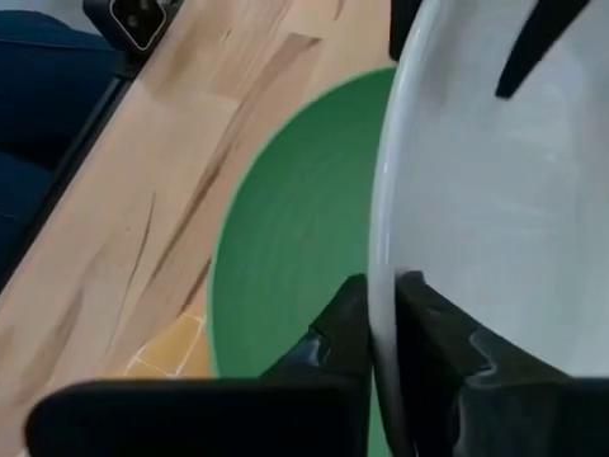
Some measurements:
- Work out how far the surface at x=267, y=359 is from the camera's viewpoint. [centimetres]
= 19.8
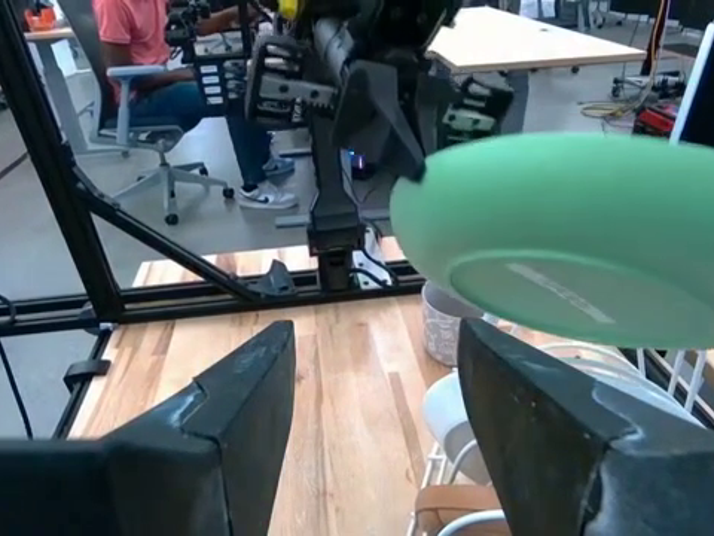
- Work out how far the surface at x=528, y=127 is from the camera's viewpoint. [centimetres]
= 341.2
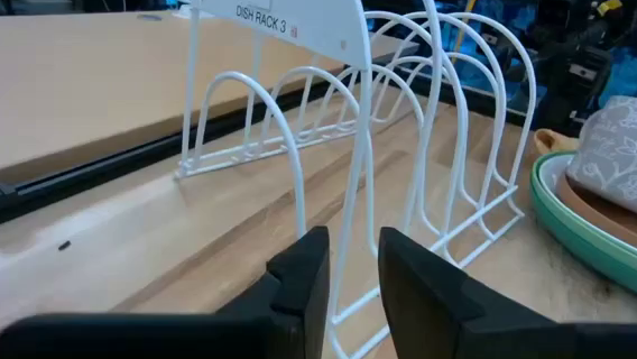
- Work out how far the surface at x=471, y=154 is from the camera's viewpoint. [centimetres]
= 56.2
